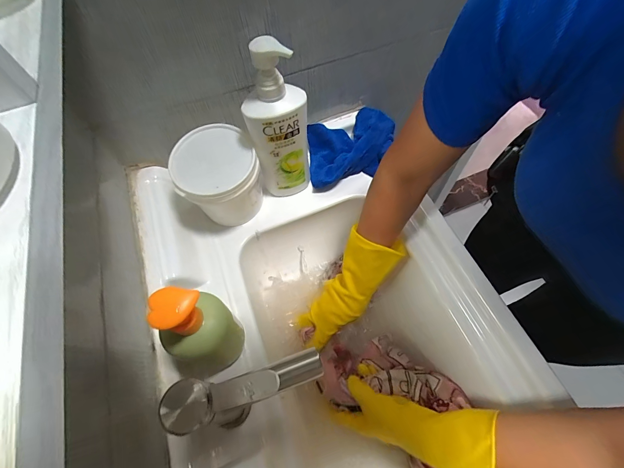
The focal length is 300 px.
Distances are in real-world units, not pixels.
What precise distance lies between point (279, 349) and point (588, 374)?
57.0cm

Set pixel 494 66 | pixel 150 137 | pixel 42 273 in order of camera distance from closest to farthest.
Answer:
pixel 42 273
pixel 494 66
pixel 150 137

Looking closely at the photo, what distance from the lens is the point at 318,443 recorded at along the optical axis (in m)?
0.47

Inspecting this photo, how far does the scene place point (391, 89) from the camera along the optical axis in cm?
57.7

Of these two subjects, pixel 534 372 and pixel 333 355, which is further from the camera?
pixel 333 355

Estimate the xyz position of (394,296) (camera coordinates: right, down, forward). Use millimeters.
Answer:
(154, 117, 557)

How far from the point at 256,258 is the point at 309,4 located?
401 mm

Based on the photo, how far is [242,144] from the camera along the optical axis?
17.42 inches

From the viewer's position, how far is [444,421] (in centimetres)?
35.4

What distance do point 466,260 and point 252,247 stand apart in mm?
351

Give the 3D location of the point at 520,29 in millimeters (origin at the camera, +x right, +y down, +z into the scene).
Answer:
(136, -133, 194)

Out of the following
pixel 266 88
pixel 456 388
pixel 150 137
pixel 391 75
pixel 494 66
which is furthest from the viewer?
pixel 391 75

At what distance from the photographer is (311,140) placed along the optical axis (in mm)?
562

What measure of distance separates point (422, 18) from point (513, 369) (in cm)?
54.5

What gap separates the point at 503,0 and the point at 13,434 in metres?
0.32

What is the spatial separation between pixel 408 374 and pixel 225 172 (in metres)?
0.41

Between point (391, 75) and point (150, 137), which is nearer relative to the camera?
point (150, 137)

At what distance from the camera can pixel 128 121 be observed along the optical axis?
448 mm

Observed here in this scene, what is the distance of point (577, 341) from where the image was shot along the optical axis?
1.886ft

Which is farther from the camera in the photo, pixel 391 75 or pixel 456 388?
pixel 391 75

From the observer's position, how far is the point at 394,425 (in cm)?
38.4

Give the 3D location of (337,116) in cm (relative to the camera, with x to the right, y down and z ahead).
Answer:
(5.1, -23.3, 59.1)

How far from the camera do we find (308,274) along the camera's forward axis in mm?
572
